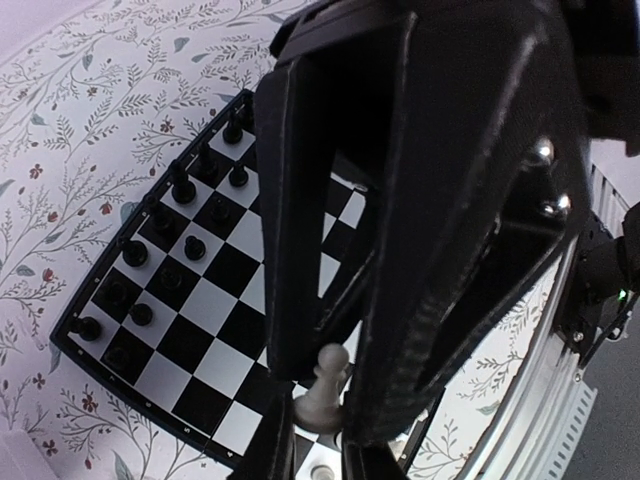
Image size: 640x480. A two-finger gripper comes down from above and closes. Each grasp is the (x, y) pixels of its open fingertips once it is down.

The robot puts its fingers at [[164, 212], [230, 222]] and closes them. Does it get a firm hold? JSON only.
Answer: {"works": false, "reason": "misses"}

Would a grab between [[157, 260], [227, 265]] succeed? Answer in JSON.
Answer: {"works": false, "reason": "slips"}

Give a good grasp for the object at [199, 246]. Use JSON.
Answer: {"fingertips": [[159, 247], [228, 250]]}

